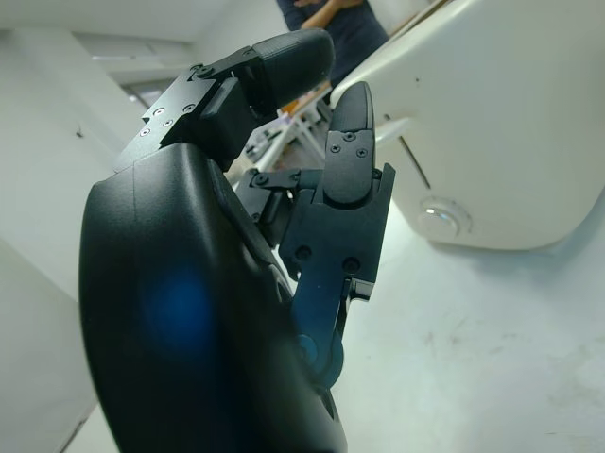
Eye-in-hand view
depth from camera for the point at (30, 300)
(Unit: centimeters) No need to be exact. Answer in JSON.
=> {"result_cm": 124}
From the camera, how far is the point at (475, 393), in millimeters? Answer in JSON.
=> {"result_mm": 158}
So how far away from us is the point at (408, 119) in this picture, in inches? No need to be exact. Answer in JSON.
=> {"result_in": 7}
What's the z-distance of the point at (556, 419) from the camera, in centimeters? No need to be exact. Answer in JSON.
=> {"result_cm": 13}
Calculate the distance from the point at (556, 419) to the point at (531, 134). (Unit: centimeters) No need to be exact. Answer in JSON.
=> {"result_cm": 14}
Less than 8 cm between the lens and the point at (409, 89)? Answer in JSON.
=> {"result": false}
